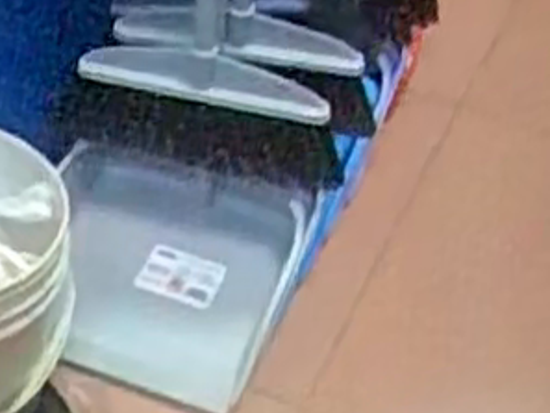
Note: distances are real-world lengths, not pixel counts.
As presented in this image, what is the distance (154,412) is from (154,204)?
0.218 meters

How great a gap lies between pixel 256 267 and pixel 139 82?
0.227 meters

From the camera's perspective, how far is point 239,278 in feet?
3.995

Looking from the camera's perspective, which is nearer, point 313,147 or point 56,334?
point 56,334

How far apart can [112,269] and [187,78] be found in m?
0.249

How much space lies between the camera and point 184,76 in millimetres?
1145

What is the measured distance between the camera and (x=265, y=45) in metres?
1.146

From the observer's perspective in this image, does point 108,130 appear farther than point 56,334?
Yes

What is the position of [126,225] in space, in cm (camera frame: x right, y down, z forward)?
(-15.3, 1.9, 127.1)

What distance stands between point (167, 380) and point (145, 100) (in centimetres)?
26.8

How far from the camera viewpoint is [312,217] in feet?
3.910

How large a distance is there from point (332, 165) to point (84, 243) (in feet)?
0.904

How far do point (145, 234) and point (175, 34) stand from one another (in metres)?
0.230

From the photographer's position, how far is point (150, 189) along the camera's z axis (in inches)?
49.21

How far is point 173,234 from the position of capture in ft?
4.155

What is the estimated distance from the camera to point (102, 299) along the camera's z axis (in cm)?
126.9

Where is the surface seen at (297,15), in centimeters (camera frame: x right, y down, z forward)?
(2.0, -17.3, 114.0)

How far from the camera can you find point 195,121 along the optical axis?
1188 mm

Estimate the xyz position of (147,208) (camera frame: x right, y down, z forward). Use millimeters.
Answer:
(-131, 2, 1261)

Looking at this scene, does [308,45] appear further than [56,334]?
Yes

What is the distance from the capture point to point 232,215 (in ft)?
4.115
